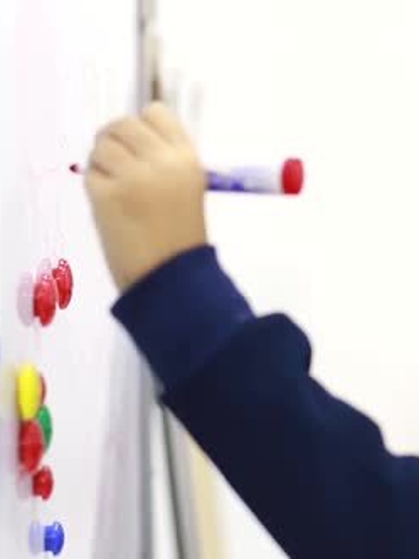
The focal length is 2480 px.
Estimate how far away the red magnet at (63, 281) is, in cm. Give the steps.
Edges: (59, 258), (68, 305)
Actual span ≈ 2.5 cm
Apparent span = √((68 - 59)² + (305 - 258)²) = 48 px
Distance = focal length · actual span / apparent span = 2480 · 2.5 / 48 = 129.2 cm
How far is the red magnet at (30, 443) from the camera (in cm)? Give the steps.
Edges: (30, 420), (30, 473)
Actual span ≈ 2.6 cm
Apparent span = 473 - 420 = 53 px
Distance = focal length · actual span / apparent span = 2480 · 2.6 / 53 = 121.7 cm
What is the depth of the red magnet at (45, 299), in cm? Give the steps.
Edges: (44, 272), (44, 326)
Actual span ≈ 2.7 cm
Apparent span = 326 - 272 = 54 px
Distance = focal length · actual span / apparent span = 2480 · 2.7 / 54 = 124.0 cm
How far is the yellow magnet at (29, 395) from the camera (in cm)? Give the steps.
Edges: (28, 362), (28, 420)
Actual span ≈ 2.8 cm
Apparent span = 420 - 362 = 58 px
Distance = focal length · actual span / apparent span = 2480 · 2.8 / 58 = 119.7 cm
